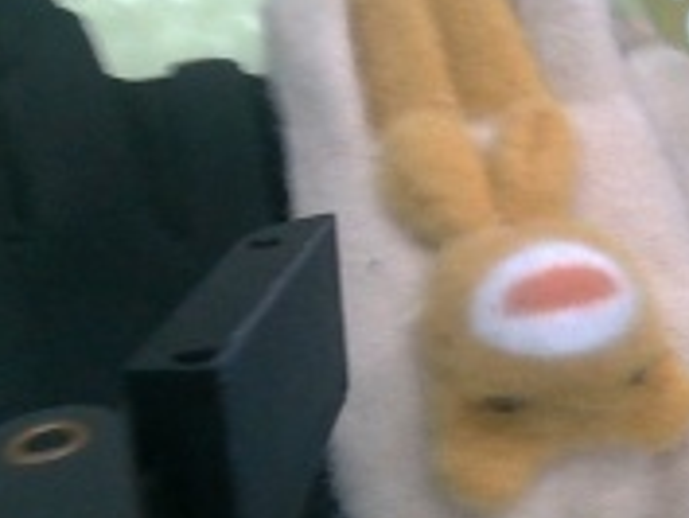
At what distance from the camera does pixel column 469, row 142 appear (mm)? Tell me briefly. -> About 161mm from the camera.
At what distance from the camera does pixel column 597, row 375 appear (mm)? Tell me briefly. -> About 133mm from the camera.
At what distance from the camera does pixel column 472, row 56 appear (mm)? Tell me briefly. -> About 170mm from the camera.
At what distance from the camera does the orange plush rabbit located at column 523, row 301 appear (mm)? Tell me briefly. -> About 138mm from the camera.
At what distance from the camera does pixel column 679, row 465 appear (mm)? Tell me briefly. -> About 131mm from the camera.
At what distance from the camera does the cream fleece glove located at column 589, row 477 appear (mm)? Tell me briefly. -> About 134mm from the camera.
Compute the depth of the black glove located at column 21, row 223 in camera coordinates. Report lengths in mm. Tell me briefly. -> 172mm or so.
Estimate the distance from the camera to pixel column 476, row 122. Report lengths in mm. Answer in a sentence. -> The depth is 165mm.
